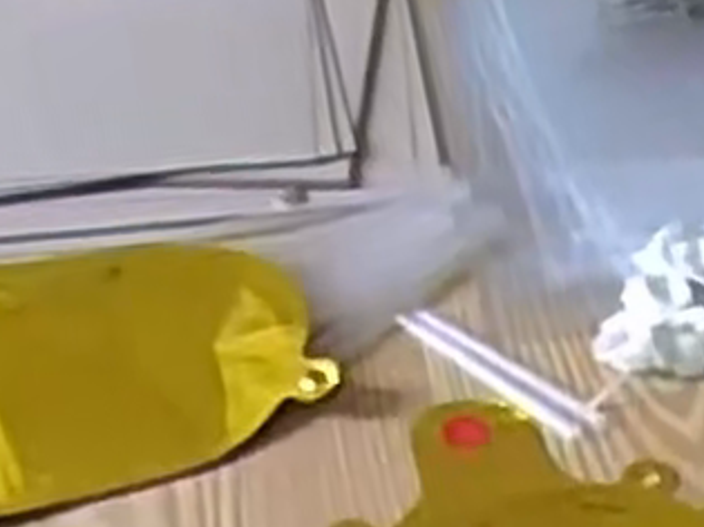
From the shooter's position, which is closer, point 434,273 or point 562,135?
point 434,273

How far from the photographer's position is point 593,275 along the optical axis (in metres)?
0.560

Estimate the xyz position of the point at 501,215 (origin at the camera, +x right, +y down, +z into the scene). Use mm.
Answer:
(55, -18, 586)

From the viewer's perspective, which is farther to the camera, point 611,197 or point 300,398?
point 611,197

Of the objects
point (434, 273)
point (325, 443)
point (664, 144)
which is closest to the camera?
point (325, 443)

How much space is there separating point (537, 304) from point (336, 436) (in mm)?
92

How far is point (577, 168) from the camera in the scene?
0.607 metres

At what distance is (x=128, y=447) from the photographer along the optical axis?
0.505m

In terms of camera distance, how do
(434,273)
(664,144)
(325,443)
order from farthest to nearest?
(664,144) > (434,273) > (325,443)

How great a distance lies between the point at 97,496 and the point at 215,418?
4.4 cm

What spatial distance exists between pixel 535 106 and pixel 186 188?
14.3 centimetres

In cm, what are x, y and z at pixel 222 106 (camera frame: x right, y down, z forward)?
(-5.2, -6.3, 64.9)

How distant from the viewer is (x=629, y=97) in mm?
647

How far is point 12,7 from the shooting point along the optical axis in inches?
28.06

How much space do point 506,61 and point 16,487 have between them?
0.286 meters

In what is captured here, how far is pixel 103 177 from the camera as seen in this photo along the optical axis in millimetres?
625

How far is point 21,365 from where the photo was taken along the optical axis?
1.753 feet

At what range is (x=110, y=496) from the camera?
493 millimetres

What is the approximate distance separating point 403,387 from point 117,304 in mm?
106

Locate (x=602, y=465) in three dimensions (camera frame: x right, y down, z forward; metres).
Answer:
(0.077, 0.062, 0.487)

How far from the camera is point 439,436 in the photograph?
19.69 inches

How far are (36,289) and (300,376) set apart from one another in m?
0.111
